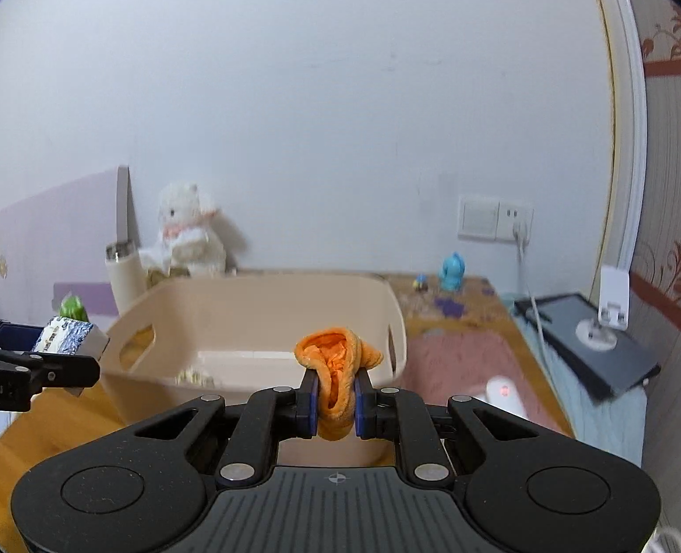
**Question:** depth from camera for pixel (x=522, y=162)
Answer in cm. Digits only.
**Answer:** 58.1

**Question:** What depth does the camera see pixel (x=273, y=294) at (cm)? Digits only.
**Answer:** 39.9

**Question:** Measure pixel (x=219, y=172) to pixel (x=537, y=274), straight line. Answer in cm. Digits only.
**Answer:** 75.9

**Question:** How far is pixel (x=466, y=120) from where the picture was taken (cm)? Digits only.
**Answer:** 56.6

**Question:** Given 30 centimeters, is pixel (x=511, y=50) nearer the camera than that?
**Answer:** no

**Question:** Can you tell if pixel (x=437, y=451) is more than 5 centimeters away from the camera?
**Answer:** yes

